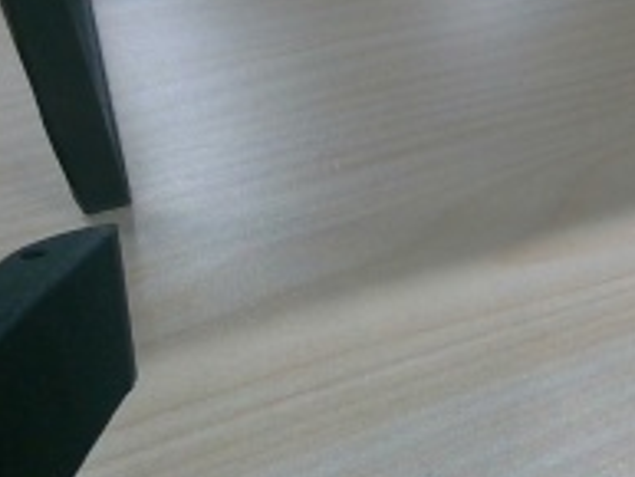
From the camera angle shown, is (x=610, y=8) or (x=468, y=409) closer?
(x=468, y=409)

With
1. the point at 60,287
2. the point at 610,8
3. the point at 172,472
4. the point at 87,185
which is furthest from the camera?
the point at 610,8

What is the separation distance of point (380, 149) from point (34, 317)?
23.3cm

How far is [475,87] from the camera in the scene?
33.6 centimetres

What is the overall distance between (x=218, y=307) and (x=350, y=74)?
0.530 ft

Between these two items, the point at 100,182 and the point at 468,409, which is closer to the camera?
the point at 468,409

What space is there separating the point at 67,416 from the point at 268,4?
14.35 inches

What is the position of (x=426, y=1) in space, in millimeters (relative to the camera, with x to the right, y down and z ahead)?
(65, -141, 410)

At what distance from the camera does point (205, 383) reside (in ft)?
0.705

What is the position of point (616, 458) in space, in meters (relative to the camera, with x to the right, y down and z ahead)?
(0.080, 0.059, 0.186)

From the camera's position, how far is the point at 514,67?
0.351 metres

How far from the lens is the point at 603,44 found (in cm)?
36.8

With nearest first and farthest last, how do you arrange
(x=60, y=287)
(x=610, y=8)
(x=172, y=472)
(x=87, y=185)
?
1. (x=60, y=287)
2. (x=172, y=472)
3. (x=87, y=185)
4. (x=610, y=8)

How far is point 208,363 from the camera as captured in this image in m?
0.219

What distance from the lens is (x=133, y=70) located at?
1.163ft

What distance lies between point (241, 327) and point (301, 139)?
0.344 ft

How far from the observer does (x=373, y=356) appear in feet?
0.712

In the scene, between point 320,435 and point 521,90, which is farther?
point 521,90

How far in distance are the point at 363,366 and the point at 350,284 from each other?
0.034 metres

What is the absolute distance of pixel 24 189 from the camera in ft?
0.962

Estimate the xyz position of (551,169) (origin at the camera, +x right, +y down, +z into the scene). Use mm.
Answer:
(96, -28, 282)

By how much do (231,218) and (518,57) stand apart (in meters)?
0.184

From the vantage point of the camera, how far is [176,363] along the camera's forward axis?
220 millimetres
